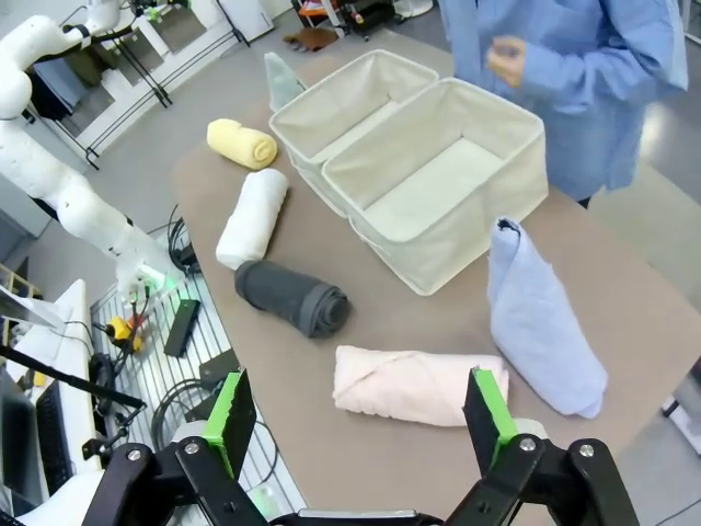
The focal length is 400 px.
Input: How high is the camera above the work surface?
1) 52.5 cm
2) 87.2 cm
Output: 1
